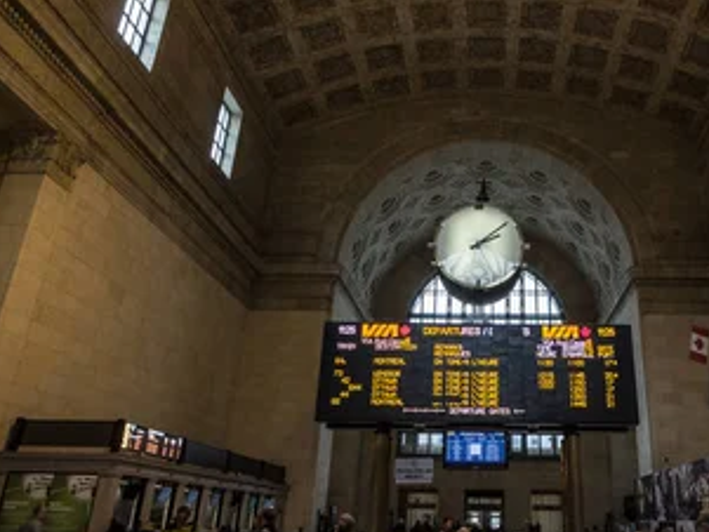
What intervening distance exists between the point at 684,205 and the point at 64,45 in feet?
63.6

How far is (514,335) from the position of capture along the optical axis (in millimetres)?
14634

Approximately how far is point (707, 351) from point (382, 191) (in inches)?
509

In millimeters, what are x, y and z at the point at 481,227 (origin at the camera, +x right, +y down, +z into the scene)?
(5037, -1535, 26880)

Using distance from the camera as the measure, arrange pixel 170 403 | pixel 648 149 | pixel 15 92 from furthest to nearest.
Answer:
pixel 648 149 > pixel 170 403 > pixel 15 92

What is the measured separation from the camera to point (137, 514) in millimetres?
15150

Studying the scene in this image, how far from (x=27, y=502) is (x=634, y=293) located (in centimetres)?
1801

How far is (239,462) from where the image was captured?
19990 millimetres

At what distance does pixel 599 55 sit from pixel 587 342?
1304 centimetres

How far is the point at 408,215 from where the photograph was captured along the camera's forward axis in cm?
3090

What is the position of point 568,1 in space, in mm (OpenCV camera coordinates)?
(6767, -8404, 20845)

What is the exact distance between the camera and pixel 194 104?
2090 cm

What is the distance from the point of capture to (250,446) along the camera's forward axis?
23.6m

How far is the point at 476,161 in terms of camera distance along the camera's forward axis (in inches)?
1083

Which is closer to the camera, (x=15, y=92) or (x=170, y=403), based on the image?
(x=15, y=92)

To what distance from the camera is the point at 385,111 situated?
26.7m

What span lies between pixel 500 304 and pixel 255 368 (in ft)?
49.0

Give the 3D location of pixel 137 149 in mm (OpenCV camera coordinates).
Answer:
(-5163, -2915, 18259)

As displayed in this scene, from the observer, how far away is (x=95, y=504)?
46.2 feet

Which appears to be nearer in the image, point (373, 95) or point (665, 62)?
point (665, 62)

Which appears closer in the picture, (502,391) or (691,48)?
(502,391)

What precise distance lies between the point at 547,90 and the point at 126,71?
1506 centimetres

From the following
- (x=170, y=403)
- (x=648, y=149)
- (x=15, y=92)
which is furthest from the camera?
(x=648, y=149)
